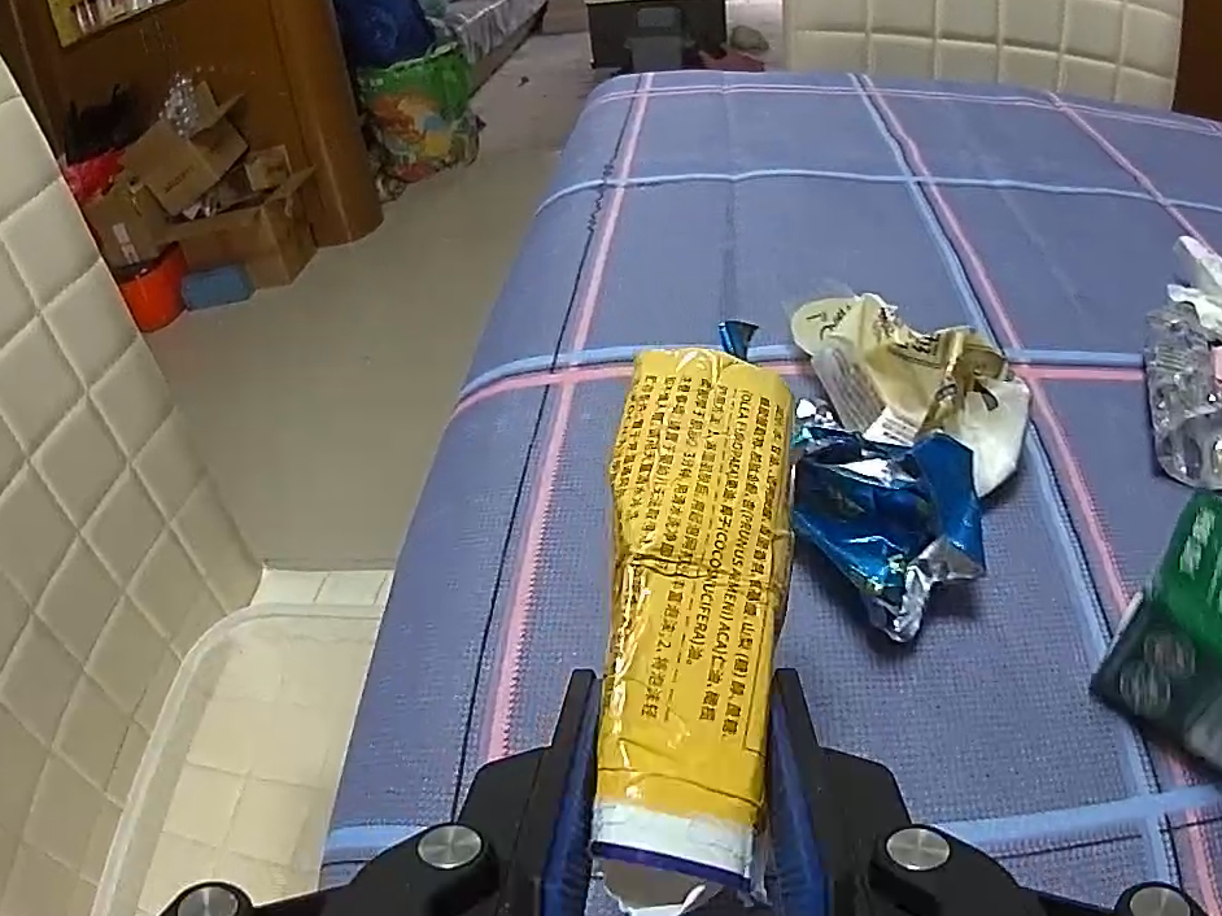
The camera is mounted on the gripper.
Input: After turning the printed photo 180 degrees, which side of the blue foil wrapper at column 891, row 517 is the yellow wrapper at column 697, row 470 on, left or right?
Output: right
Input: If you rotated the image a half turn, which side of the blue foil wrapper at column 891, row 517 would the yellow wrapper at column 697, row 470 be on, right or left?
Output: right
